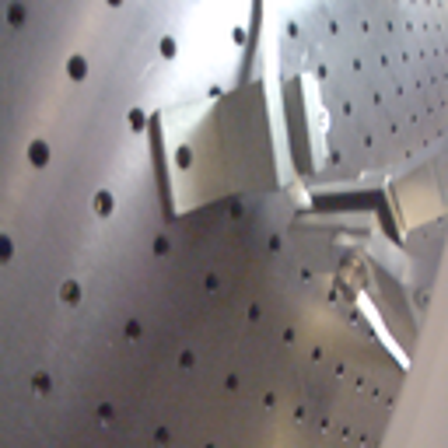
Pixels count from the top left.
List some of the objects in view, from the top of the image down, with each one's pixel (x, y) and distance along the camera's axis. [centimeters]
- silver metal bracket: [257, 138], 12.7 cm
- metal plate: [124, 323], 12.2 cm

